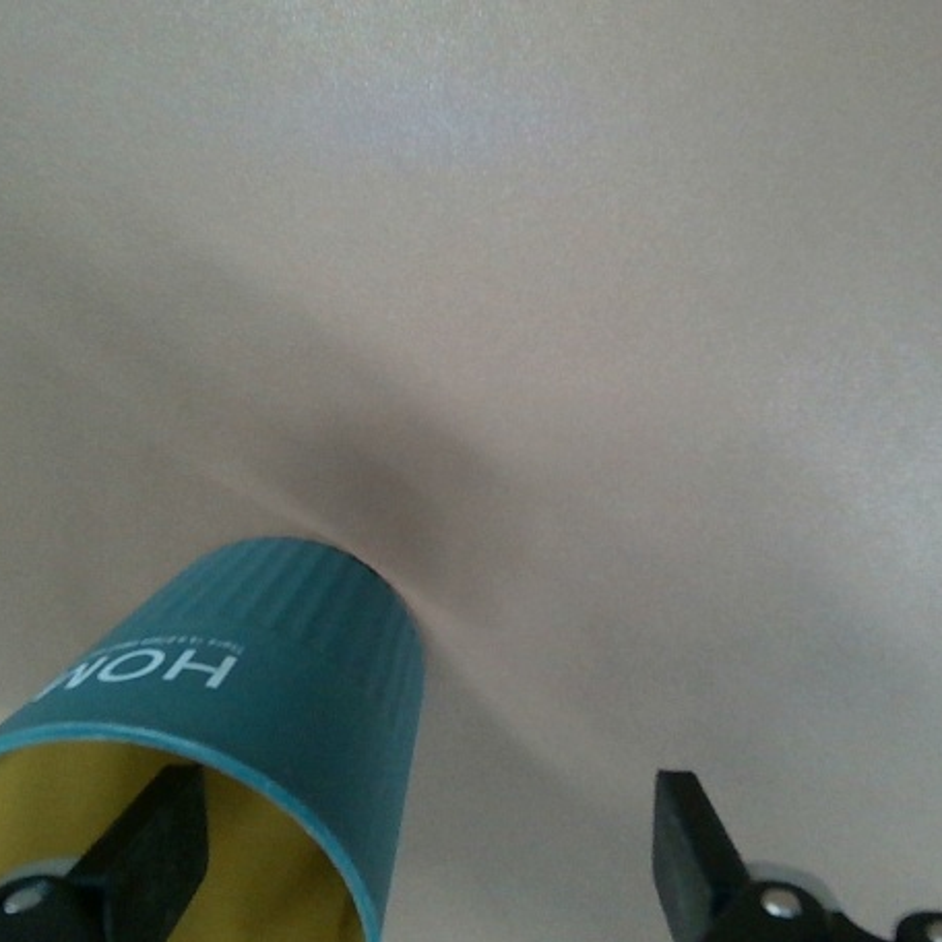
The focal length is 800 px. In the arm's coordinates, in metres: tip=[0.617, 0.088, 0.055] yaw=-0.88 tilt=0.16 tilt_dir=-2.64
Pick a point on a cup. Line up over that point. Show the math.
Cup: pixel (248, 672)
Where the gripper would land: (453, 673)
Gap right in the image: about -0.031 m
Gap up in the image: about 0.035 m
Image right, in the arm's axes = (cos(yaw), sin(yaw)) = (cos(-0.88), sin(-0.88)) = (0.637, -0.771)
Image up, in the arm's axes = (-sin(yaw), cos(yaw)) = (0.771, 0.637)
Move = gap right * image right + gap up * image up = -0.031 * (0.637, -0.771) + 0.035 * (0.771, 0.637) = (0.007, 0.046) m
Goal = tip + move = (0.617, 0.088) + (0.007, 0.046) = (0.624, 0.134) m
Length of the move = sqrt(0.007^2 + 0.046^2) = 0.047 m
Lined up before the move (within 0.02 m)? 0.047 >= 0.02, so no
